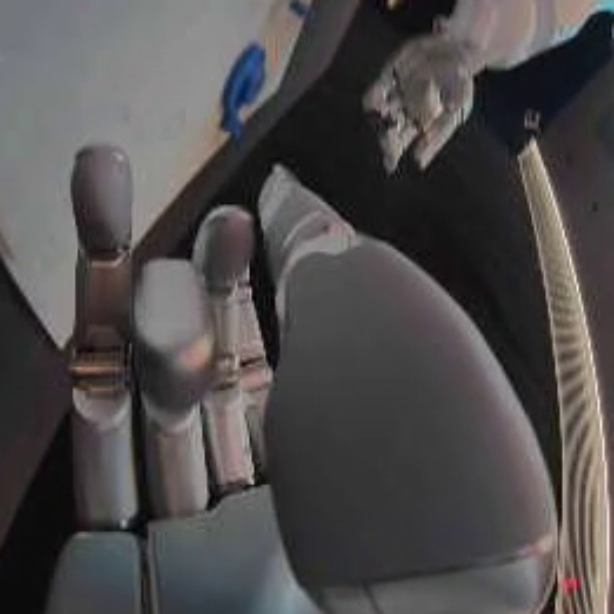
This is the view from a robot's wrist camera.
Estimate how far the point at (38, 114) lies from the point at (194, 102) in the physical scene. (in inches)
around 5.4 inches
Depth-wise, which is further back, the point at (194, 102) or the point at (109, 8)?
the point at (194, 102)
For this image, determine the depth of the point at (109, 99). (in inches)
around 5.0 inches
